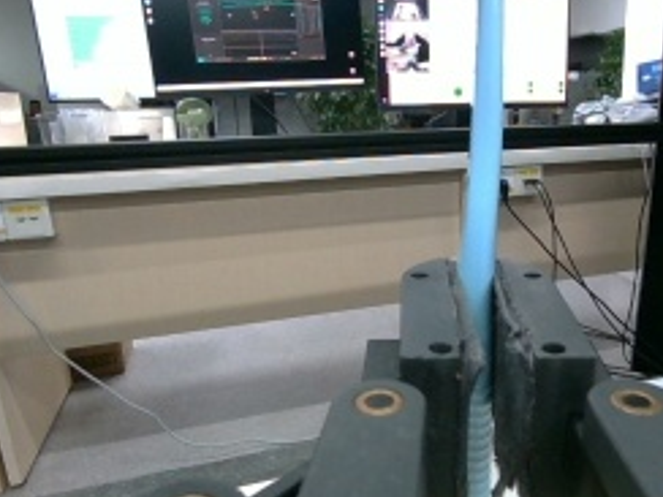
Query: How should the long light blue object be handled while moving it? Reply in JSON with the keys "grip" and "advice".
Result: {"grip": "firm but not crushing", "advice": "move it slowly and keep its long end from bumping into anything"}
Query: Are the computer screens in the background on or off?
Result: The screens are on, with images showing on them.
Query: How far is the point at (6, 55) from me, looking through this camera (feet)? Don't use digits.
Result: eighteen feet
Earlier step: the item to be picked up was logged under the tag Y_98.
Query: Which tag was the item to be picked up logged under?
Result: It was logged under the tag Y_98.
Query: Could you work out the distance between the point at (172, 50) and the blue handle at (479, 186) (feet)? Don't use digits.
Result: six feet
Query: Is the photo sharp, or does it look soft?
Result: The photo looks rather soft and low in detail, especially in the background.
